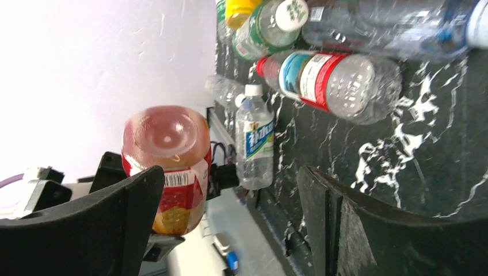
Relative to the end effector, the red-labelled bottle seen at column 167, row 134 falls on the left.
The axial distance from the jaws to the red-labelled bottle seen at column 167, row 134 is 4.6 centimeters.
